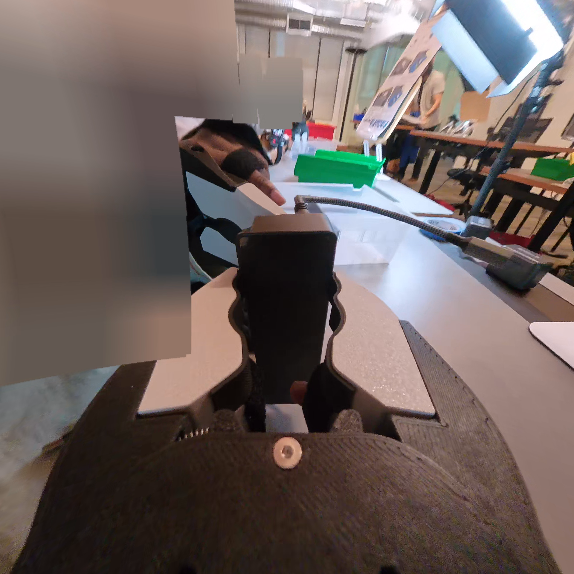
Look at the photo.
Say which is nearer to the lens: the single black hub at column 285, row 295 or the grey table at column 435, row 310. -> single black hub
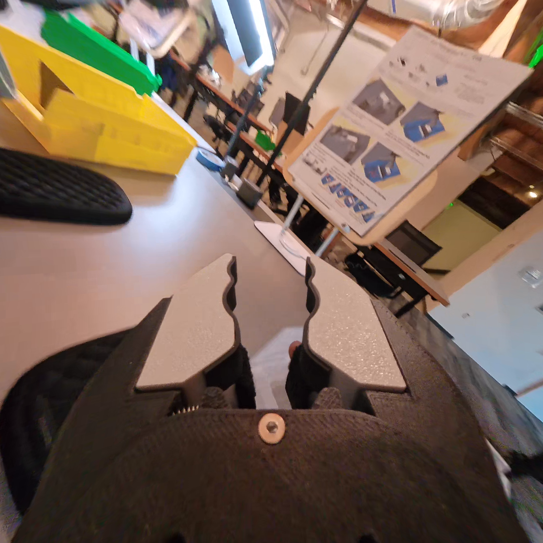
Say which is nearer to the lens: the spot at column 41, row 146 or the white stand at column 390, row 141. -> spot at column 41, row 146
